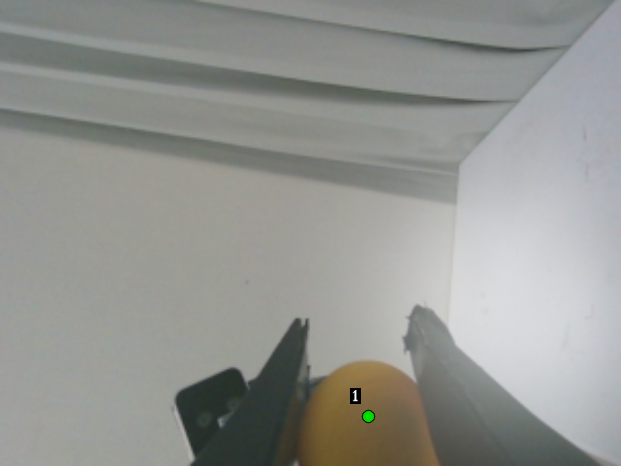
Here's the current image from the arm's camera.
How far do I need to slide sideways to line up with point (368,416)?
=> Right 0.004 meters
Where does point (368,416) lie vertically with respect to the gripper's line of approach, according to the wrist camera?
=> Down 0.005 meters
